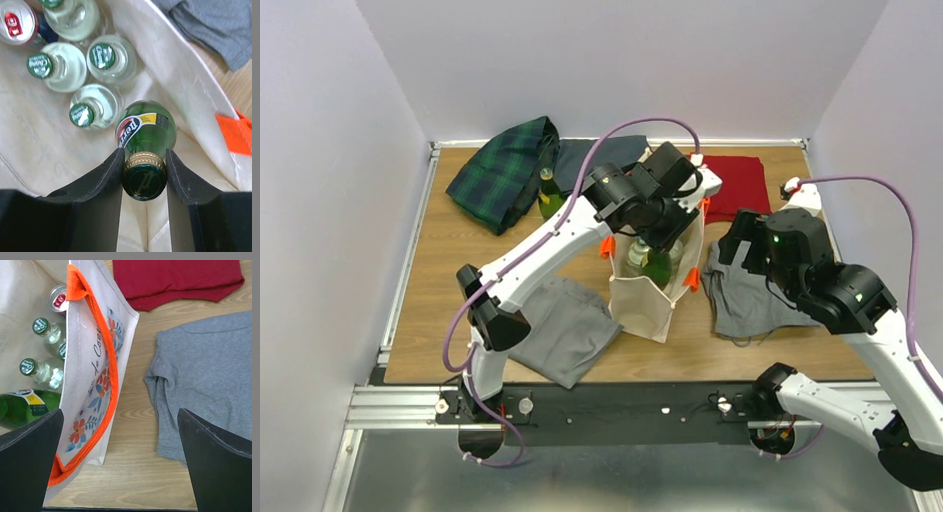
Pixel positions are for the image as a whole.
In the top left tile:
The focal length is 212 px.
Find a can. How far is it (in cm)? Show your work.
Pixel: (11, 18)
Edge pixels: (8, 44), (33, 8)
Apparent span = sqrt((33 - 8)^2 + (44 - 8)^2) = 44 px
True span: about 5.0 cm
Distance = focal length * true span / apparent span = 212 * 5.0 / 44 = 24.1 cm
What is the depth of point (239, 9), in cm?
34.1
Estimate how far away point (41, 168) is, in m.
0.210
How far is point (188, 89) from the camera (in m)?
0.205
